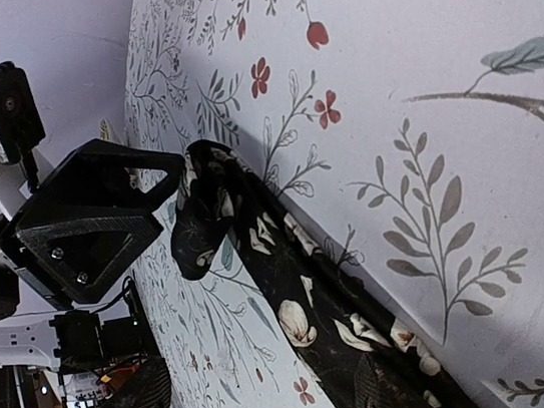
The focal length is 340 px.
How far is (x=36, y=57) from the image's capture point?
1.354 ft

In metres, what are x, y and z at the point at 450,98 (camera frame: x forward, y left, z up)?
(0.069, -0.041, 0.024)

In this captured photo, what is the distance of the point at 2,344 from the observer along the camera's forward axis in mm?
338

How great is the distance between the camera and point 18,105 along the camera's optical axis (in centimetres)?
14.8

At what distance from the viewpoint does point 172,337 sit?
344mm

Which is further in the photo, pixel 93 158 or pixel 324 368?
pixel 93 158

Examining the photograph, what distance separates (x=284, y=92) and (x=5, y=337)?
490mm

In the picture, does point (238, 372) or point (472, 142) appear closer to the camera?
point (472, 142)

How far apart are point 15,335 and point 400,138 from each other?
0.52 metres

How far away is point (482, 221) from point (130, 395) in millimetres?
91

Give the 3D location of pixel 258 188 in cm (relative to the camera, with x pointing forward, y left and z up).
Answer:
(13.9, 0.5, 0.6)

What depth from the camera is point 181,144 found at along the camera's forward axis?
0.23m

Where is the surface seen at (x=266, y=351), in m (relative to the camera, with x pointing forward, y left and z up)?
(0.159, 0.002, -0.073)

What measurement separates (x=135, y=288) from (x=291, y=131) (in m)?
0.52

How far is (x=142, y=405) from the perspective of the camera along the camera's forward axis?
0.07 metres

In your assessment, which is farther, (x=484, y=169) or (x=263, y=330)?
(x=263, y=330)

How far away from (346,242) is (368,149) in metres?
0.03

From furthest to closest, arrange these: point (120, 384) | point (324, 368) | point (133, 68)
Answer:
point (120, 384)
point (133, 68)
point (324, 368)

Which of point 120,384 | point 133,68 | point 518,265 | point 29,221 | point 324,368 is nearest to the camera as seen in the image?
point 518,265

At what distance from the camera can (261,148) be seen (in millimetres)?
142

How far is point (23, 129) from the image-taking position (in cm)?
15.5

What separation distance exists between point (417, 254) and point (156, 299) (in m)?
0.37

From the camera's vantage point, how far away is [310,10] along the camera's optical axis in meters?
0.10
